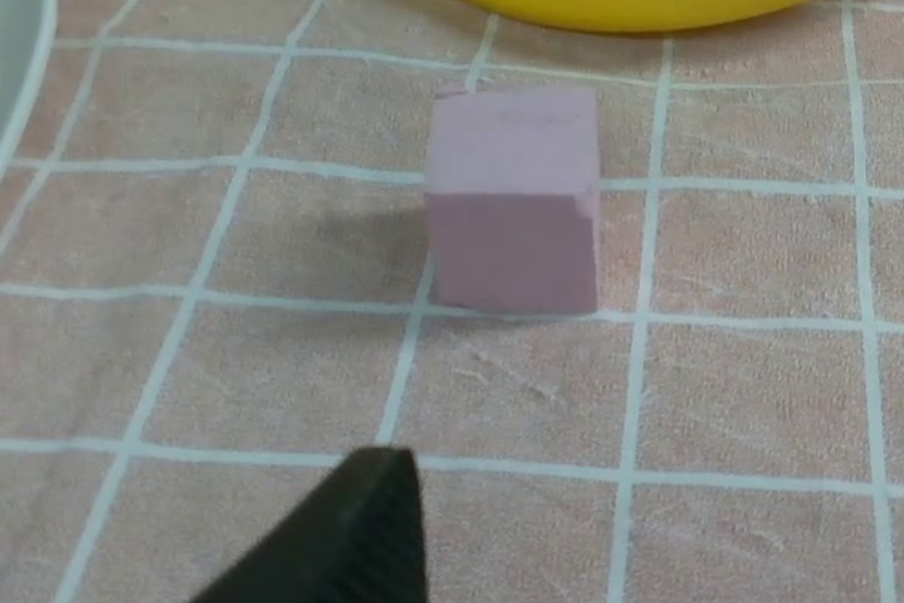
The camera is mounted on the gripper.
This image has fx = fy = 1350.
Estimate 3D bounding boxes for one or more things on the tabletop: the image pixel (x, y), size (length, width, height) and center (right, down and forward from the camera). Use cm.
- pink cube: [512, 175], [3.4, 3.3, 3.5], [1.4, -2.0, 28.7] cm

